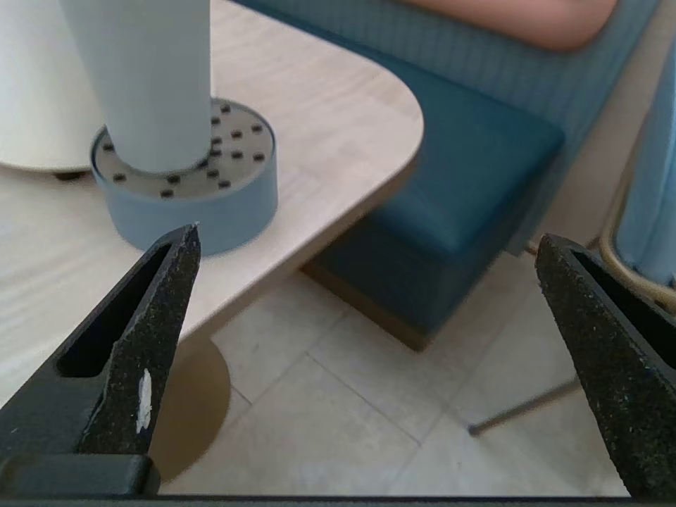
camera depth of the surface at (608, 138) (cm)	104.8
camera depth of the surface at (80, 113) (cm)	30.1
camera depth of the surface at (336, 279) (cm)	108.6
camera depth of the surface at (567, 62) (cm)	95.0
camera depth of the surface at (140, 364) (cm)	8.7
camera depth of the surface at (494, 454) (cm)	93.1
